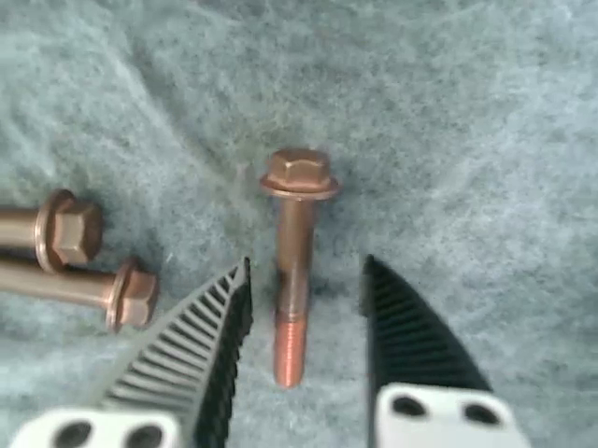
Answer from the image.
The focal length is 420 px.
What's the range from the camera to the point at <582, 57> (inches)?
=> 4 inches
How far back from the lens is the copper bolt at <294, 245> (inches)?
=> 5 inches
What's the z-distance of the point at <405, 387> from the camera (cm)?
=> 8 centimetres
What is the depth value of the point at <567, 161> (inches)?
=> 5 inches
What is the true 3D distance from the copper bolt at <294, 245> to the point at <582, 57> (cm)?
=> 9 centimetres
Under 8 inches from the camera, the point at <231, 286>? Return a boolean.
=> true
